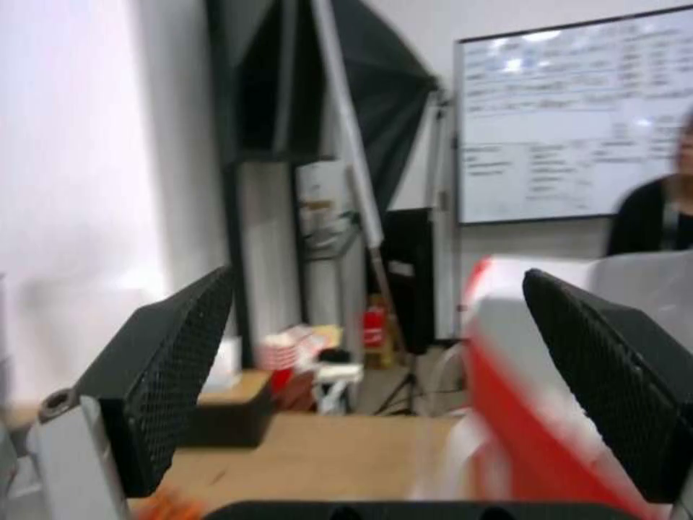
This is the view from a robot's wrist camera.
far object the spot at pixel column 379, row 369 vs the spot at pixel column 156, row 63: the spot at pixel column 379, row 369
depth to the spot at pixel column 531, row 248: 2.57 m
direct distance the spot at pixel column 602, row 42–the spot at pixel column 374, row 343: 2.04 m
